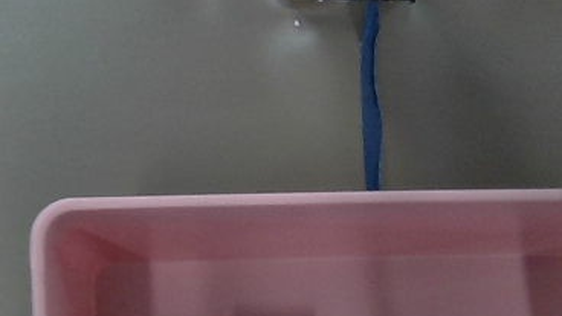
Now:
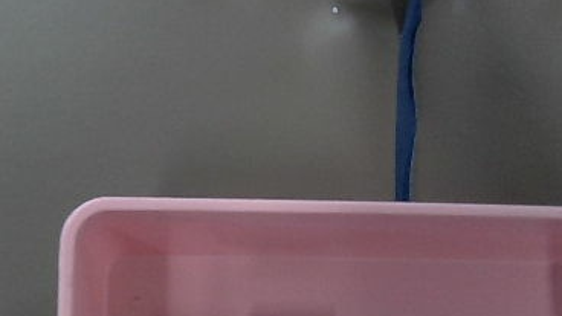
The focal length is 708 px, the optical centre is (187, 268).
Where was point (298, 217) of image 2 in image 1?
[260, 218]
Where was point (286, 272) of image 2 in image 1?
[264, 273]
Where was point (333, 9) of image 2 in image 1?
[295, 23]
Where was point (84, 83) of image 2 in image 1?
[65, 104]
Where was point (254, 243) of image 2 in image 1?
[229, 246]
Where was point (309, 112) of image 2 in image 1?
[279, 120]
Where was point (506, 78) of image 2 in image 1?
[466, 78]
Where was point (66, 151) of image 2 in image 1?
[51, 169]
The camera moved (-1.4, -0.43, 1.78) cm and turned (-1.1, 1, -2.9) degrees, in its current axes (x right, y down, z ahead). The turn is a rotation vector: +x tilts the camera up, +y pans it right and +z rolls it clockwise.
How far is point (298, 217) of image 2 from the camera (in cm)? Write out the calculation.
In image 1: (260, 218)
Lens distortion: small
With the camera's turn undone = (260, 218) rotated by (1.1, -1, 2.9) degrees = (250, 208)
Disparity in x = 250 - 298 = -48 px
Pixels from centre = 250 - 187 = 63 px
Depth = (focal length * move right - pixels from centre * move ahead) / disparity = (708 * (-1.4) - 63 * 1.78) / (-48) = (-991.2 - 112.14) / (-48) = -1103.34 / (-48) = 23.0 cm
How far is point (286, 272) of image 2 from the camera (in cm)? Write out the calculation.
In image 1: (264, 273)
Lens distortion: small
With the camera's turn undone = (264, 273) rotated by (1.1, -1, 2.9) degrees = (252, 263)
Disparity in x = 252 - 286 = -34 px
Pixels from centre = 252 - 187 = 65 px
Depth = (focal length * move right - pixels from centre * move ahead) / disparity = (708 * (-1.4) - 65 * 1.78) / (-34) = (-991.2 - 115.7) / (-34) = -1106.9 / (-34) = 32.6 cm
